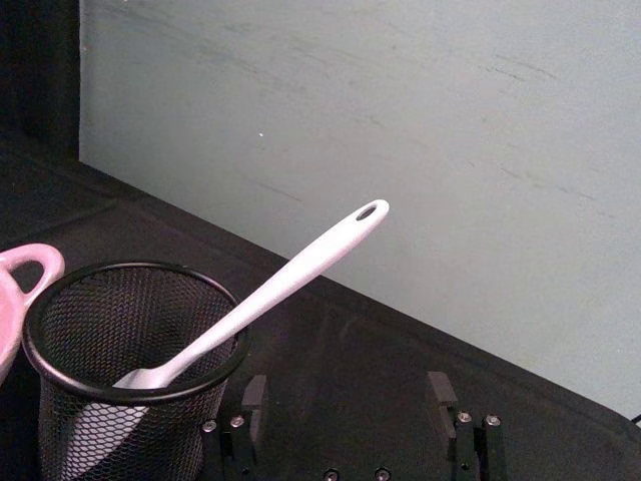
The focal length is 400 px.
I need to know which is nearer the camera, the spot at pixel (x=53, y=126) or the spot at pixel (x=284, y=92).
spot at pixel (x=284, y=92)

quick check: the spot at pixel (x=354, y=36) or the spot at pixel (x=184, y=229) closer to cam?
spot at pixel (x=184, y=229)

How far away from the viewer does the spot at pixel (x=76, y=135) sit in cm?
82.8

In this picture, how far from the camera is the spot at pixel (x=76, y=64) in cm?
76.3

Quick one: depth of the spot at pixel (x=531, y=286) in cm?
68.1

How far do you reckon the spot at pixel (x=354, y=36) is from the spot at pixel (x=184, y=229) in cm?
42.3

